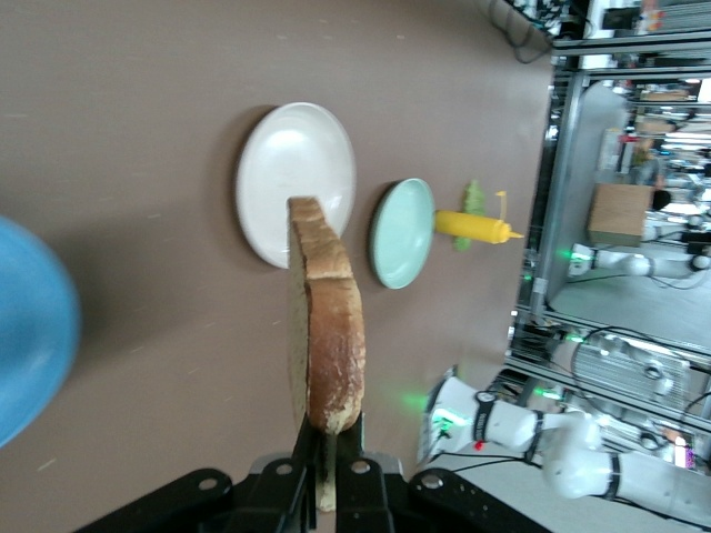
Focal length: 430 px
Input: please estimate depth for the slice located at (332, 334)
Output: 5.0 inches
Input: please estimate depth for the surface at (442, 322)
Output: 43.4 inches
Input: please estimate depth for the surface at (384, 237)
Output: 29.8 inches
Input: please estimate depth for the surface at (174, 182)
Output: 16.4 inches
